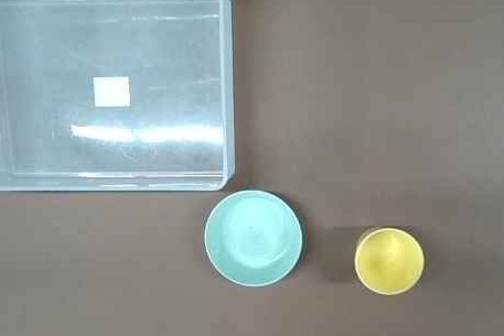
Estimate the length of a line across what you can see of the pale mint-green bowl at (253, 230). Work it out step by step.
Real size ~ 11.9 cm
Opposite edges: (205, 238), (301, 238)
Size in pixels = 301 - 205 = 96 px
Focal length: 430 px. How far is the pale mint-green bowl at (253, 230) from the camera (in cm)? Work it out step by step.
Distance = focal length * real size / size in pixels = 430 * 11.9 / 96 = 53.3 cm
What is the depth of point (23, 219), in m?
0.57
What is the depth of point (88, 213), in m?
0.56
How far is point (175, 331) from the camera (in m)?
0.59
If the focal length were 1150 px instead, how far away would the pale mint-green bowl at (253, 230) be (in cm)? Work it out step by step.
Distance = focal length * real size / size in pixels = 1150 * 11.9 / 96 = 142.6 cm
